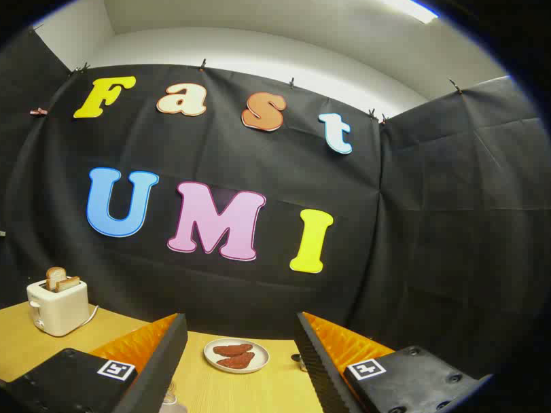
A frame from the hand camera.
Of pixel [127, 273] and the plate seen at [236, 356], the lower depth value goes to the plate seen at [236, 356].
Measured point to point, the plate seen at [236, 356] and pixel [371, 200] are 0.940 m apart.
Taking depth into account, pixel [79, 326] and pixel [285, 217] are 0.892 m apart.
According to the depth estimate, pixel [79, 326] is 0.385 m from the camera.
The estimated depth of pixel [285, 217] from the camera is 0.884 m.
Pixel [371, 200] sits 1.022 m from the camera.
